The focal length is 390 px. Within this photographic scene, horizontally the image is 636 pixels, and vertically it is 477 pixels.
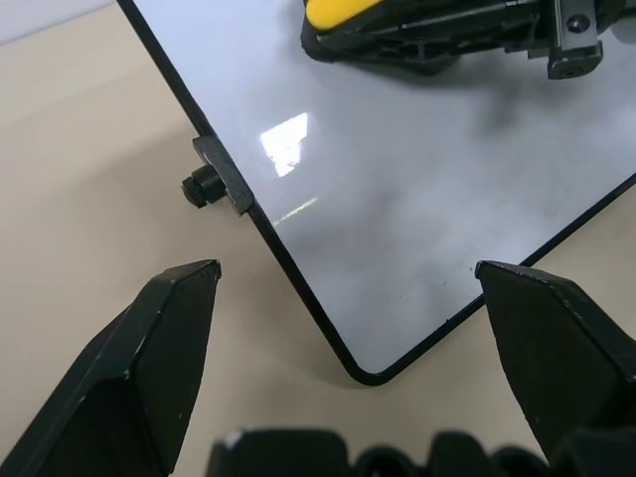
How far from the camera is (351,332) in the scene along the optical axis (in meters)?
0.158

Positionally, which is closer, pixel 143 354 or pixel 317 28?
pixel 143 354

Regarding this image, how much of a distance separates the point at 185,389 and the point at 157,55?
0.123 meters

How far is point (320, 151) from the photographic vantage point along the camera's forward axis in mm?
158

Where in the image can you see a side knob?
[199,187]

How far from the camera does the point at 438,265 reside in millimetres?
169

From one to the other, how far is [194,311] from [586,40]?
138mm

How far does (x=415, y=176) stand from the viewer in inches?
6.62

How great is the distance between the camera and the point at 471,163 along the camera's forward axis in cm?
17.5

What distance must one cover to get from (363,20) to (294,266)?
92 millimetres

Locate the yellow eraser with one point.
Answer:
(338, 11)

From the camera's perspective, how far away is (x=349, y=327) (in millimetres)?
157

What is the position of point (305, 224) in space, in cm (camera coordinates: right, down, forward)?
(-0.5, -0.7, 15.5)

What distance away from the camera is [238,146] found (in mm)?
151

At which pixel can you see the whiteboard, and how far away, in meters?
(416, 219), 0.167 meters

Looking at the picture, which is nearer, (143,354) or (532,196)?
(143,354)

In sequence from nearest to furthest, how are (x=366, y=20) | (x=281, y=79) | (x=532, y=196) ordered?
(x=366, y=20), (x=281, y=79), (x=532, y=196)

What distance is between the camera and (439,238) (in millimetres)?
170

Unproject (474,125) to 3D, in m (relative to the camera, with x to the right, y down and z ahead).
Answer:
(0.071, -0.052, 0.177)

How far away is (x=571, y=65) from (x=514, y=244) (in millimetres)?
83
